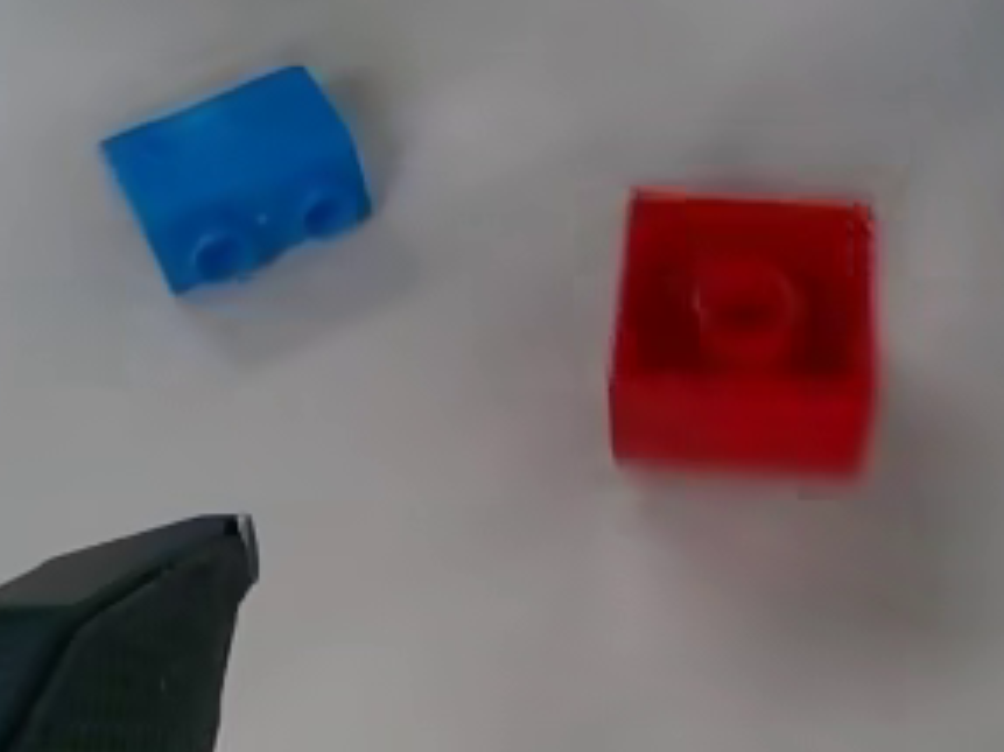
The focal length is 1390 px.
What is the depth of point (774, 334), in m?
0.17
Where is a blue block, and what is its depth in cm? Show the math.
Location: (246, 173)
Edges: (141, 222), (347, 136)
Apparent span = sqrt((347 - 141)^2 + (222 - 136)^2) = 223 px
True span: about 3.0 cm
Depth = focal length * true span / apparent span = 1390 * 3.0 / 223 = 18.7 cm
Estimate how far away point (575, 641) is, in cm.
17.3
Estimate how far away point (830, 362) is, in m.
0.18
